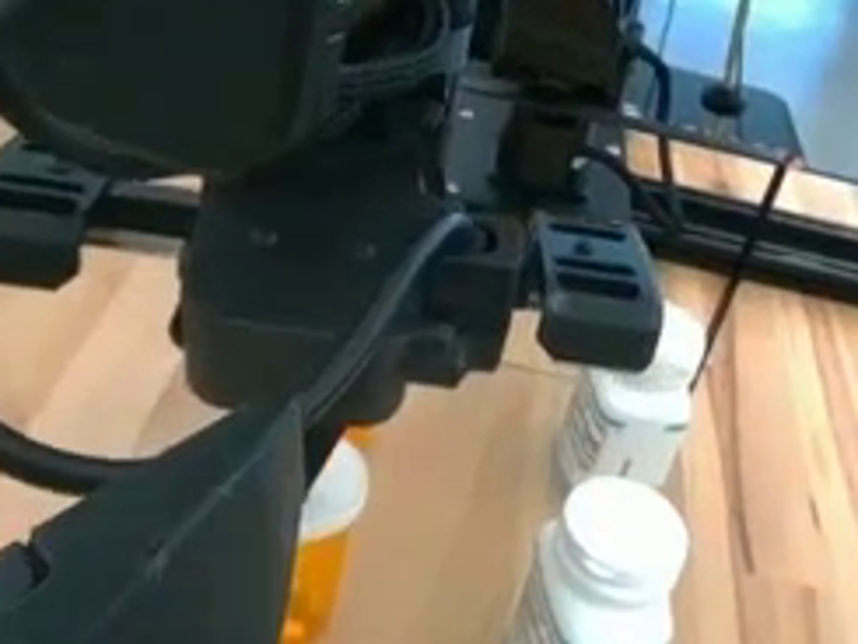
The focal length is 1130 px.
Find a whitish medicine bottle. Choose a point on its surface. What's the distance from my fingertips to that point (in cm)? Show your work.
Where the fingertips would meet: at (608, 439), depth ≈ 10.9 cm
Whitish medicine bottle: at (590, 638), depth ≈ 34.2 cm
Forward = object depth − fingertip depth = 34.2 − 10.9 = 23.3 cm
Right of the fingertips ≈ 1.7 cm
Down from the fingertips ≈ 10.0 cm
Total distance = √(forward² + right² + down²) = √(23.3² + 1.7² + 10.0²) = 25.4 cm
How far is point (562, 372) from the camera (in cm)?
54.0
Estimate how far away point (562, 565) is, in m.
0.35
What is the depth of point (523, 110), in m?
0.71
